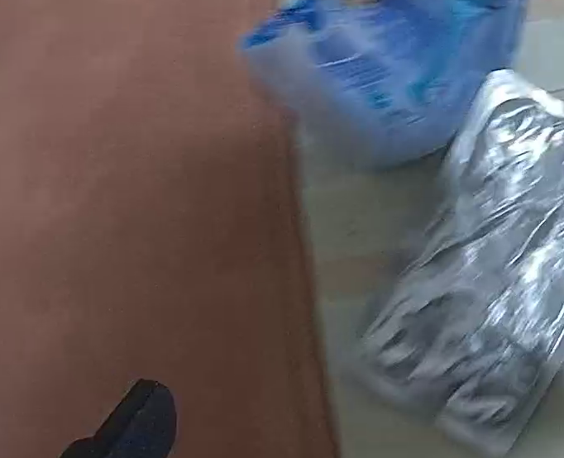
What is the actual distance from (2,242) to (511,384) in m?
0.258

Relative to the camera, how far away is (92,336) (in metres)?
0.209

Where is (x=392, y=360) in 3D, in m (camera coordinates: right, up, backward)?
(0.033, -0.040, -0.150)

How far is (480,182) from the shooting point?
5.79 inches

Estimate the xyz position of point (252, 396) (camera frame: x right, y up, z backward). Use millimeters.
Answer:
(-12, -58, -170)

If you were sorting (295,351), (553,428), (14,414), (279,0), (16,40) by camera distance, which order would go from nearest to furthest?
(553,428)
(295,351)
(279,0)
(14,414)
(16,40)

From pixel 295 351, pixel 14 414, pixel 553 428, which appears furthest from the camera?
pixel 14 414

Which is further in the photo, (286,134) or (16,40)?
(16,40)

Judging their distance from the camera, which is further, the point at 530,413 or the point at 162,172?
the point at 162,172

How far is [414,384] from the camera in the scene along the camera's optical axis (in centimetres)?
14.6

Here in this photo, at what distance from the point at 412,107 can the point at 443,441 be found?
10.2cm

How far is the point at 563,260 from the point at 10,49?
0.338 m

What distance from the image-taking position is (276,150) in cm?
18.1

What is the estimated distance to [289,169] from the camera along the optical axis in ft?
0.582

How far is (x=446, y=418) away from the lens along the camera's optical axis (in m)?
0.140

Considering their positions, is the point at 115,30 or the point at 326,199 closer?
the point at 326,199

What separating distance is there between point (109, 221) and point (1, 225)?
3.75 inches

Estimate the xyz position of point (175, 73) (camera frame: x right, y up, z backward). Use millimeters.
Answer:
(-48, 66, -211)

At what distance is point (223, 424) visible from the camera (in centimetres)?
17.4

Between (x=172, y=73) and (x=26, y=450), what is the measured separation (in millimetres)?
201

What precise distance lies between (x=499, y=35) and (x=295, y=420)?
0.468 feet

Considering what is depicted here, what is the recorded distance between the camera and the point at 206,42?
0.678 feet

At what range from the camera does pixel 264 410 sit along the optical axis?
167 mm
